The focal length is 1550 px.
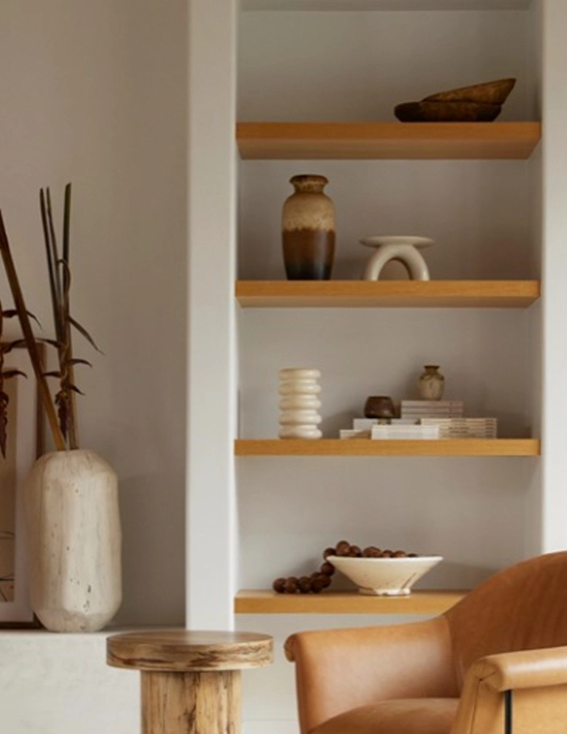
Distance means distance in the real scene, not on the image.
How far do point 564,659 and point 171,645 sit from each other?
1.53 metres

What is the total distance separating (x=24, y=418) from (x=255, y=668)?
141 centimetres

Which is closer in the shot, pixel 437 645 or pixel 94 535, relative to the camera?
pixel 437 645

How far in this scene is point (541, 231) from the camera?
5418 mm

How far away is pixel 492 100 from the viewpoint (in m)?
5.50

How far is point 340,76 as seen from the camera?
582cm

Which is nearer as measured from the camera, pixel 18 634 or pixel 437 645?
pixel 437 645

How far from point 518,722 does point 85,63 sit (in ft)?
11.4

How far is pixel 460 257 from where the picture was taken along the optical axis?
5747 millimetres

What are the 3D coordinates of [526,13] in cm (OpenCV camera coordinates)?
(91, -132, 580)

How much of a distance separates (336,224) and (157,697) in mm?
2018

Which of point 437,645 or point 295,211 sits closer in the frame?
point 437,645

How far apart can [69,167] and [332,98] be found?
3.38 feet

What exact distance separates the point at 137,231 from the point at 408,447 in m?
1.37

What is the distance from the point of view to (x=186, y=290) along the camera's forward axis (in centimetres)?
584

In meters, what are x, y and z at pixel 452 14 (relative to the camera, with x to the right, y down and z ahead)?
(0.63, -1.32, 5.81)

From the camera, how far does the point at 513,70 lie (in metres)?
5.80

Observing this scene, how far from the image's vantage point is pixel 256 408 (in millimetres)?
5752

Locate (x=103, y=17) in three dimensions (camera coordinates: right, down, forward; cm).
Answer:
(-69, -133, 595)

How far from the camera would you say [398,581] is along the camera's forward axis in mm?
5374

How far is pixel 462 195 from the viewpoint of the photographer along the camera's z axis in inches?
227
